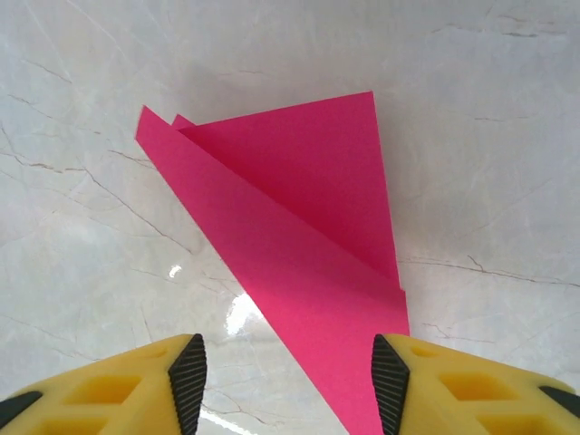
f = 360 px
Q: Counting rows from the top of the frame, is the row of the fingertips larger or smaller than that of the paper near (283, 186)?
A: larger
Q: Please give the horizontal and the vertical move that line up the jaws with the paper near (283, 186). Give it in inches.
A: left 0.0 inches, up 1.2 inches
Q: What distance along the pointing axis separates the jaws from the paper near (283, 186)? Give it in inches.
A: 1.7 inches
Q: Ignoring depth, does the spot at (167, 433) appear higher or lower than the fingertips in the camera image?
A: lower
